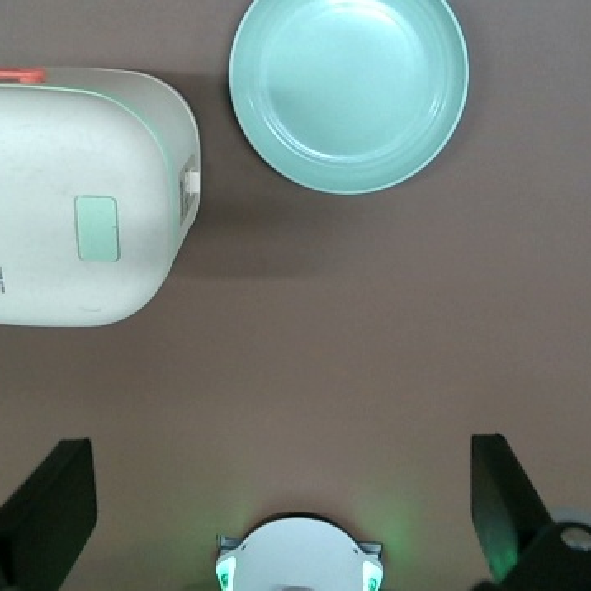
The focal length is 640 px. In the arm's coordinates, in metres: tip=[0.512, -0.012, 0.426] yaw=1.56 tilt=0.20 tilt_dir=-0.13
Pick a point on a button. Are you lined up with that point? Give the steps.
Button: pixel (96, 210)
Spot straight below the gripper: (330, 113)
Error right in the image ≈ -0.143 m
Error up in the image ≈ -0.026 m
Image right, in the arm's axes = (cos(yaw), sin(yaw)) = (cos(1.56), sin(1.56)) = (0.011, 1.000)
Image up, in the arm's axes = (-sin(yaw), cos(yaw)) = (-1.000, 0.011)
Move = error right × image right + error up × image up = -0.143 × (0.011, 1.000) + (-0.026) × (-1.000, 0.011) = (0.024, -0.143) m
Target = tip + move = (0.512, -0.012) + (0.024, -0.143) = (0.536, -0.155) m
Length of the move = √(0.024² + (-0.143)²) = 0.145 m
Lined up (within 0.02 m)? 0.145 ≥ 0.02, so no
